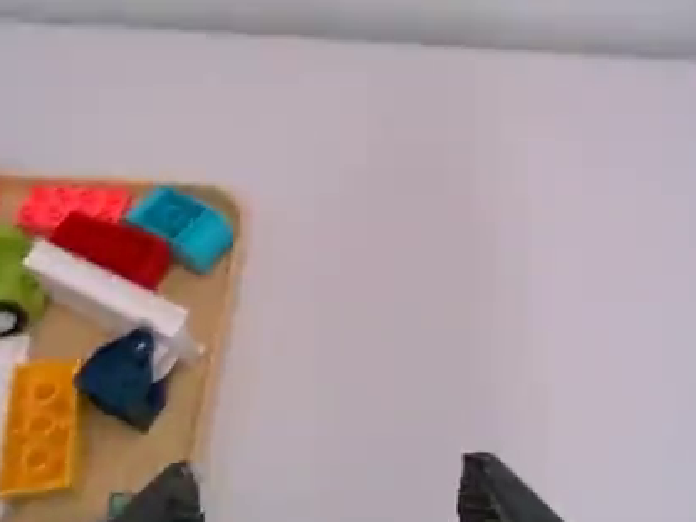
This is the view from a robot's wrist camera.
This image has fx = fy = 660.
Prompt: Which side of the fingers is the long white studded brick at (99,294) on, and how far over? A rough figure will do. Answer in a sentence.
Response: In the left-right direction, the long white studded brick at (99,294) is displaced from the claw by 11 cm left.

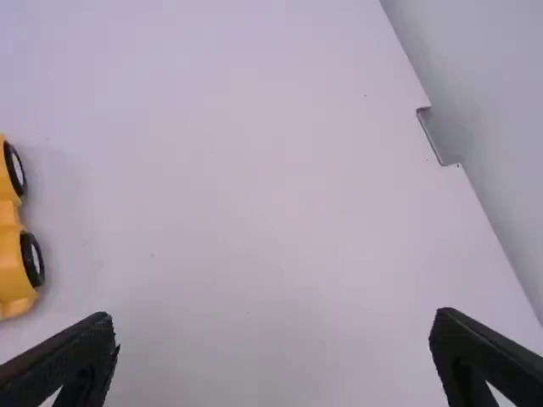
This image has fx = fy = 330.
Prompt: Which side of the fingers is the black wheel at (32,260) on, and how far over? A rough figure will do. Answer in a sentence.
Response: In the left-right direction, the black wheel at (32,260) is displaced from the claw by 11 cm left.

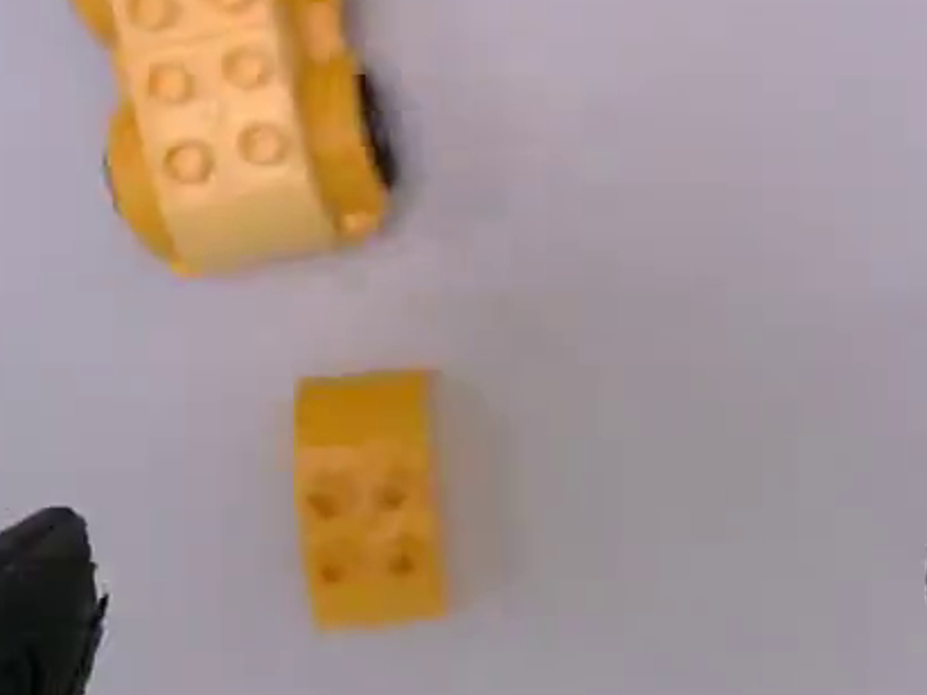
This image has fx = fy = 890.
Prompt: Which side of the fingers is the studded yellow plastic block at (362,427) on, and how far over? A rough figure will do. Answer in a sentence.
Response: In the left-right direction, the studded yellow plastic block at (362,427) is displaced from the claw by 3 cm left.

